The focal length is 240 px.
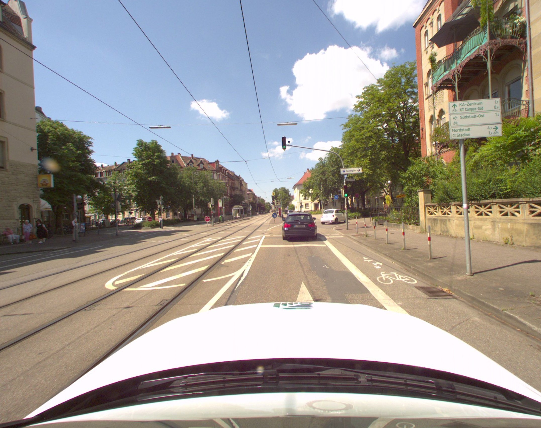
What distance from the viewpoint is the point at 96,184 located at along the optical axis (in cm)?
3542

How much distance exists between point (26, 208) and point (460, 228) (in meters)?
28.0

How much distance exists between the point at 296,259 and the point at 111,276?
489 centimetres

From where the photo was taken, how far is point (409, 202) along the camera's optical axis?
12920 mm

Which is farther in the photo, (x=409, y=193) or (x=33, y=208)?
(x=33, y=208)

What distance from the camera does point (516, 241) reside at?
665cm

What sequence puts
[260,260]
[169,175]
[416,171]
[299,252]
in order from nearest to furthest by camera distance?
[260,260] → [299,252] → [416,171] → [169,175]

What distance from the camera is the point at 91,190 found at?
35.2 m

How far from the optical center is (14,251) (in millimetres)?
14484

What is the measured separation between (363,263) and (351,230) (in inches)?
362

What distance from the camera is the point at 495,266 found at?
491 centimetres

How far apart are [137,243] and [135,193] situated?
24.7 meters

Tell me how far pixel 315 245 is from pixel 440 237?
16.1 ft

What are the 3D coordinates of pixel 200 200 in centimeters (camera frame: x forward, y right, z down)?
(6026, -1663, -316)

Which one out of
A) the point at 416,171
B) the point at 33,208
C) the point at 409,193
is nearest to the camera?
the point at 416,171

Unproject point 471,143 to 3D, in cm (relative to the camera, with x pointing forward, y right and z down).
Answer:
(1268, 1131, -389)

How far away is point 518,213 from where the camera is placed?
21.5ft

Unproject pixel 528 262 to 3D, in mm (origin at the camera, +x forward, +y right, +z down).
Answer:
(4965, 5734, 1050)

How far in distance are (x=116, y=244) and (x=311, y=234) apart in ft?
41.2

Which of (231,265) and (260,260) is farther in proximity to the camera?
(260,260)

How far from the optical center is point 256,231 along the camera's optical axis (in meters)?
18.7

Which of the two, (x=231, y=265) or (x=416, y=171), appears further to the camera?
(x=416, y=171)

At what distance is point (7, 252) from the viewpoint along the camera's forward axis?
14.4 metres
